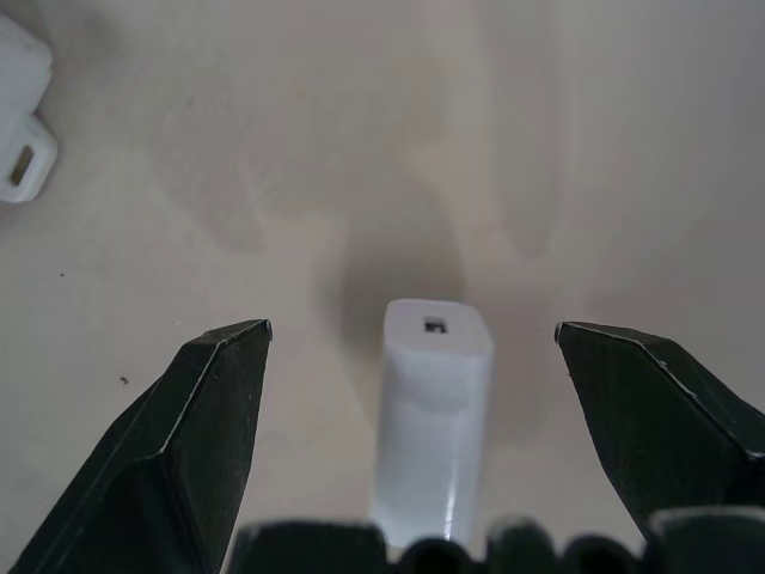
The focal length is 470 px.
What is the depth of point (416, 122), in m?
0.116
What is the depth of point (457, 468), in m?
0.100
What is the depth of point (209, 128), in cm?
12.0
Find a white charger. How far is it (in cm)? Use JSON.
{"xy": [436, 395], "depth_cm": 9.7}
